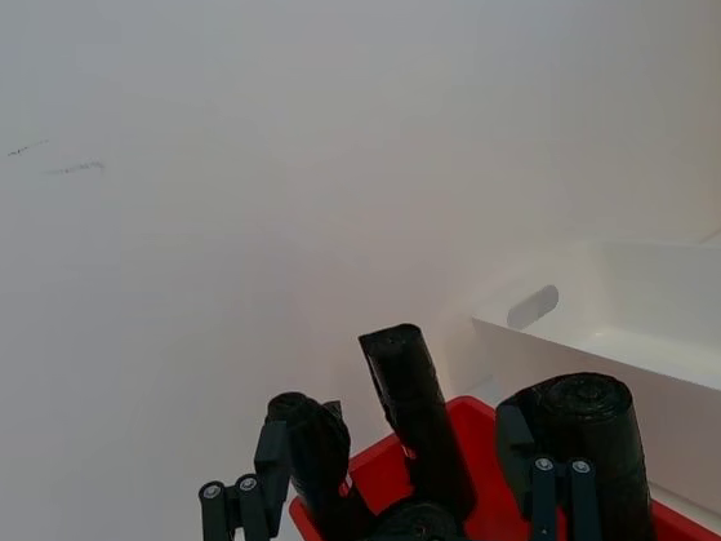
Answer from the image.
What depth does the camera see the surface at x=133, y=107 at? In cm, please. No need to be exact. about 39 centimeters
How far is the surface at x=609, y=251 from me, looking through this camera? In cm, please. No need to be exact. about 55 centimeters
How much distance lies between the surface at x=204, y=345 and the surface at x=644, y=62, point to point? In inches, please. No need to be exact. about 25 inches
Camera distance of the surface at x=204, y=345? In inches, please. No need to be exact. about 17 inches
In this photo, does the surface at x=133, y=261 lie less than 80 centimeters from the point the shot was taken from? yes
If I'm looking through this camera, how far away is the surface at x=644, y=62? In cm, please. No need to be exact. about 64 centimeters
